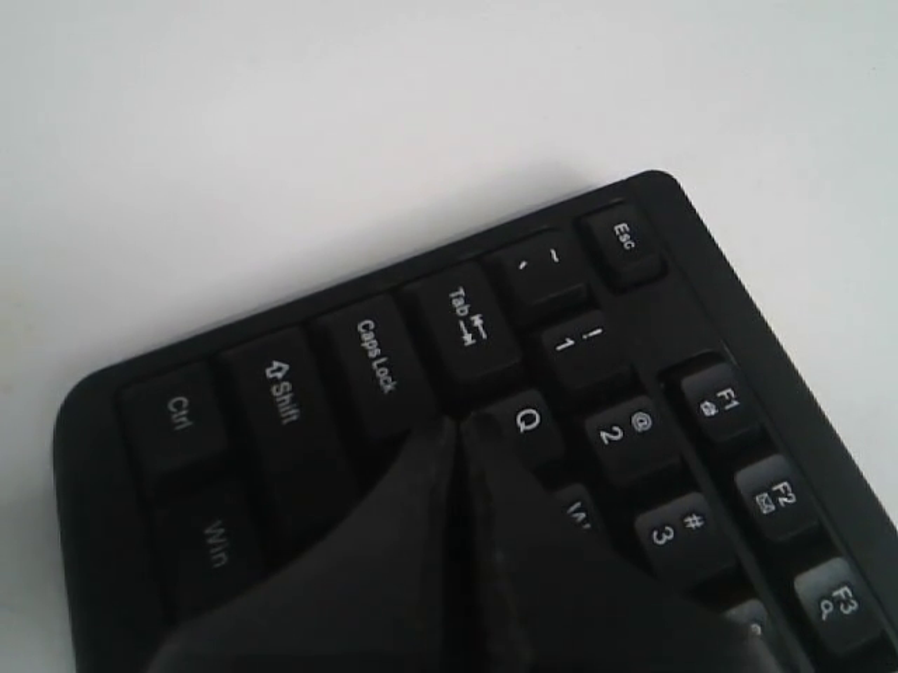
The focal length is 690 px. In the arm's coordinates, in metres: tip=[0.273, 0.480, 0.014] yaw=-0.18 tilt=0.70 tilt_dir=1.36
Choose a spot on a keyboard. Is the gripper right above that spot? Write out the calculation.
Keyboard: at (594, 323)
Spot straight below the gripper: (449, 512)
Gap right in the picture ~ 0.027 m
Gap up in the picture ~ 0.035 m
Picture right, in the arm's axes = (cos(yaw), sin(yaw)) = (cos(-0.18), sin(-0.18)) = (0.984, -0.179)
Picture up, in the arm's axes = (-sin(yaw), cos(yaw)) = (0.179, 0.984)
Move = gap right * picture right + gap up * picture up = 0.027 * (0.984, -0.179) + 0.035 * (0.179, 0.984) = (0.033, 0.030) m
New position = tip + move = (0.273, 0.480) + (0.033, 0.030) = (0.306, 0.510) m
Length of the move = sqrt(0.033**2 + 0.030**2) = 0.045 m
Lined up (within 0.02 m)? 0.045 >= 0.02, so no
